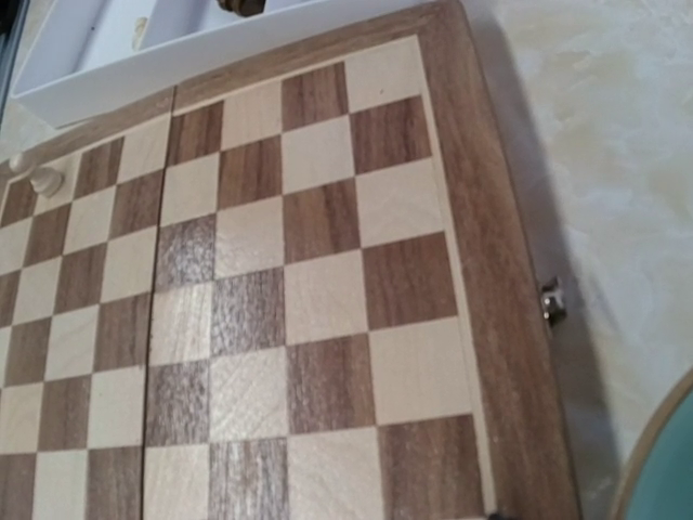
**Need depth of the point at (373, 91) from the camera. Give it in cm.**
22.0 cm, roughly.

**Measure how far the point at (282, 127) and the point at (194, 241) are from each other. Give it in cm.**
Around 6.0 cm, point to point.

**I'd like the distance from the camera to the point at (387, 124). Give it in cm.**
21.1 cm from the camera.

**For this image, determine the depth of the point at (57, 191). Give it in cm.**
It's 27.0 cm away.

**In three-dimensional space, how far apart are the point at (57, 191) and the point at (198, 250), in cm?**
I get 11.0 cm.

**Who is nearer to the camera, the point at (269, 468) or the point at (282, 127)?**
Closer: the point at (269, 468)

